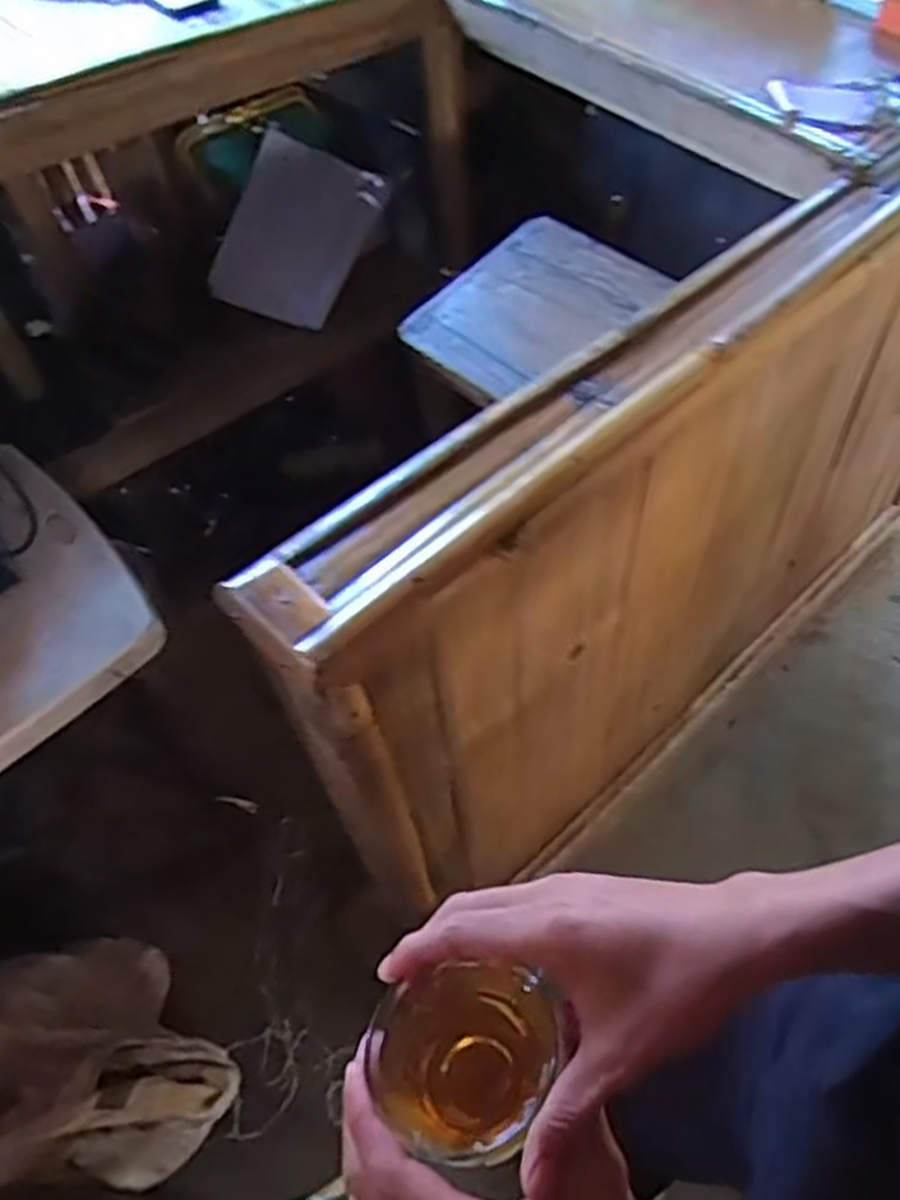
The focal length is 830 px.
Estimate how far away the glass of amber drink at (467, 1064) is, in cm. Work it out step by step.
Edges: (469, 960), (469, 1168)
True size ≈ 9.6 cm
Apparent size = 1168 - 960 = 208 px
Depth = focal length * true size / apparent size = 830 * 9.6 / 208 = 38.3 cm
